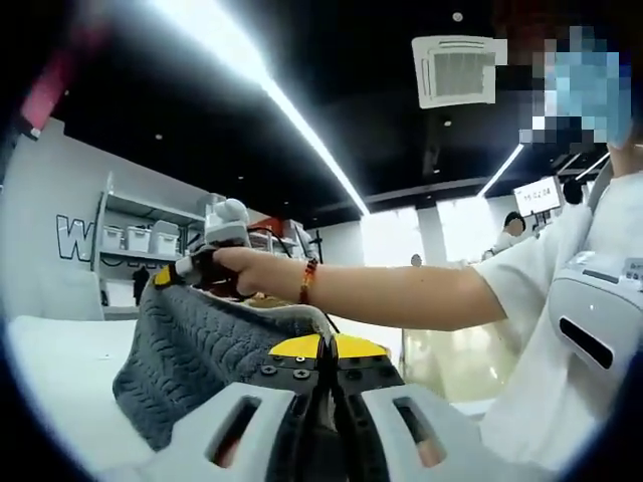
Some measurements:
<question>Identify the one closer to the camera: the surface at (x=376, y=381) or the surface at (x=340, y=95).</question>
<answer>the surface at (x=376, y=381)</answer>
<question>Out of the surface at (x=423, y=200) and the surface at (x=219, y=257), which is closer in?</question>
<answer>the surface at (x=219, y=257)</answer>
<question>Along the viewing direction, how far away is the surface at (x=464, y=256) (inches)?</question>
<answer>200.2 inches</answer>
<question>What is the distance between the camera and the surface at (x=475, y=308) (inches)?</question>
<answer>7.6 inches</answer>
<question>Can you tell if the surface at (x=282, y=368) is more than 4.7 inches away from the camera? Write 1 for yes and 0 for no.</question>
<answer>0</answer>
